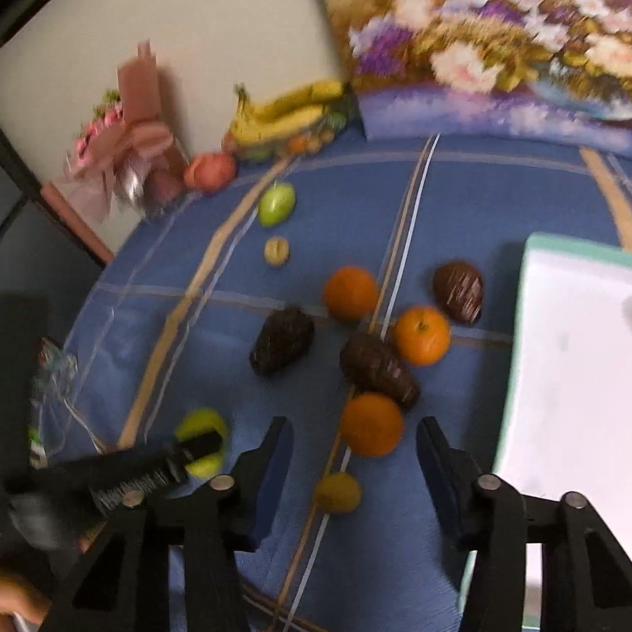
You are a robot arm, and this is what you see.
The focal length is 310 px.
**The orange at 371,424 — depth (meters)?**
About 0.156 m

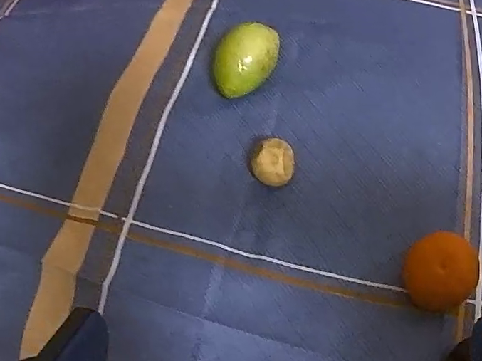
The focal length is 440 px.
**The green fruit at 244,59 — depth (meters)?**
About 0.254 m

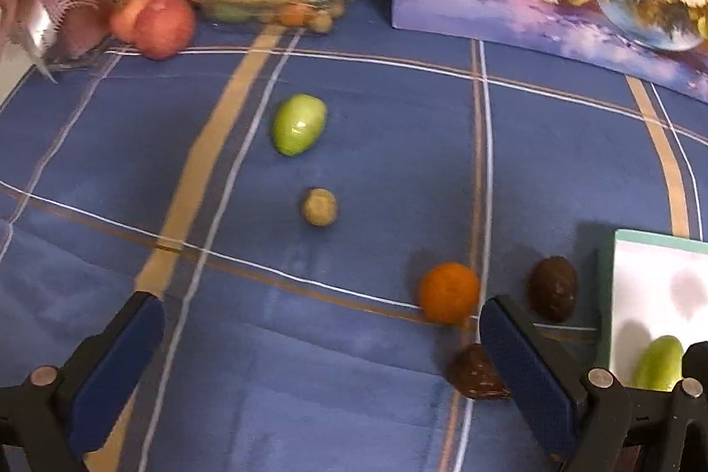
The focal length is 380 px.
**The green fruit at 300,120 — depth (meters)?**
About 0.288 m

